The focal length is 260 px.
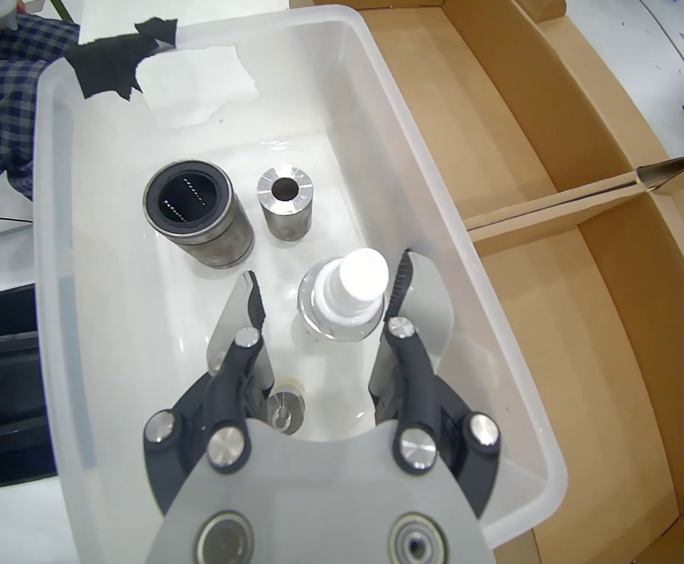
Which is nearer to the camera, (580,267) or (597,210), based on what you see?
(597,210)

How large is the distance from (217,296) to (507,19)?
0.398m

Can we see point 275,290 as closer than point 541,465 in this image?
No

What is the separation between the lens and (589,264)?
0.757 feet

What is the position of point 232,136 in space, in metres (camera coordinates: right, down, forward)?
(-0.085, -0.116, 0.219)

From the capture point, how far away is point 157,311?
0.191m

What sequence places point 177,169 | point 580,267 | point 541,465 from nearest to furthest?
point 541,465, point 177,169, point 580,267

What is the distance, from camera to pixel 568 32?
13.31 inches

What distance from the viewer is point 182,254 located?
20.5 centimetres

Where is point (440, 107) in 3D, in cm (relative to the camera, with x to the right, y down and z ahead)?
(11.6, -17.3, 26.1)

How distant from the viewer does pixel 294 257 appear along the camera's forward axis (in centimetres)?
21.3

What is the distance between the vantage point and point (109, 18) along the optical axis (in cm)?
26.6

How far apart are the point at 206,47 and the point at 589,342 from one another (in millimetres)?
377

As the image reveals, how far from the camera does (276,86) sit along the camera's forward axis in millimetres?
187

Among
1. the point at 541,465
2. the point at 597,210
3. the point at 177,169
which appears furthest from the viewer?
the point at 597,210

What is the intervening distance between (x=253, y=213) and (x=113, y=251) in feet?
0.341

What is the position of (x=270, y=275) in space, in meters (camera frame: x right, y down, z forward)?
(-0.049, 0.004, 0.208)

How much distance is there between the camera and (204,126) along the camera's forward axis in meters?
0.201

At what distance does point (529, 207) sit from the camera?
0.539 ft

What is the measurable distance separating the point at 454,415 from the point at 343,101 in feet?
0.707

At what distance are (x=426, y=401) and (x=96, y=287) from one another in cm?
18.9

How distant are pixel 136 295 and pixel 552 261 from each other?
1.177 ft

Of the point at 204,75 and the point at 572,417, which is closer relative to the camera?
the point at 204,75
